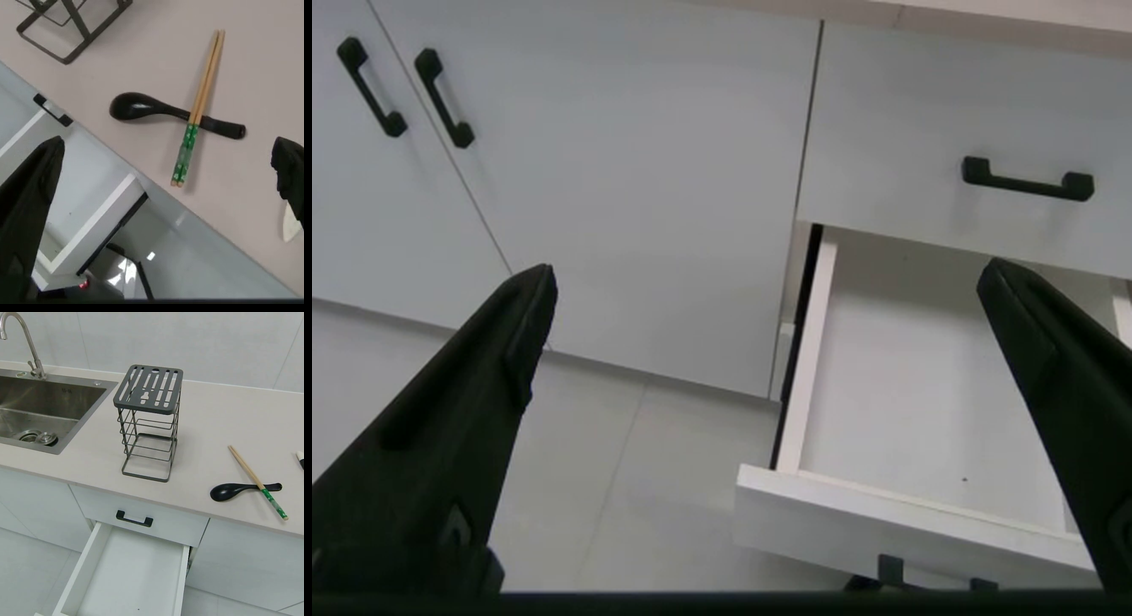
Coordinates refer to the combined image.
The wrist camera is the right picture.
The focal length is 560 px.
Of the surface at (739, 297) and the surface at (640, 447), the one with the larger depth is the surface at (640, 447).
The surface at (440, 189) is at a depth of 68.7 centimetres.
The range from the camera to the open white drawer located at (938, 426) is 64.1 centimetres.
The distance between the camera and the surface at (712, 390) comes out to 104.4 centimetres.
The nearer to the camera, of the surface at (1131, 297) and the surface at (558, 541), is the surface at (1131, 297).
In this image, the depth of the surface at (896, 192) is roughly 52.3 centimetres.
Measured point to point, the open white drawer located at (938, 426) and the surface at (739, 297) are 28.2 centimetres apart.
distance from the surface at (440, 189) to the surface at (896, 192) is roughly 53.1 centimetres
